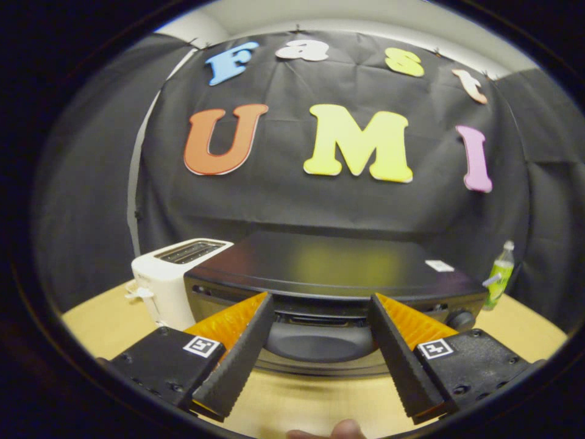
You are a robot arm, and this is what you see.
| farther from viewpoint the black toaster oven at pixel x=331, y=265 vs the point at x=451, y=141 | The point at x=451, y=141 |
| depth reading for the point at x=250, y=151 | 579mm |
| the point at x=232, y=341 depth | 82mm |
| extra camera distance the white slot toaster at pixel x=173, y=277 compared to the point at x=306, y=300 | 51mm |
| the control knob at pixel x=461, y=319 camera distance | 114mm |
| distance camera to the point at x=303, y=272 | 202mm |
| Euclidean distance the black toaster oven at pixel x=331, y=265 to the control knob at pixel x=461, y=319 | 172mm |
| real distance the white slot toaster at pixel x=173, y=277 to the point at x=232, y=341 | 168mm |
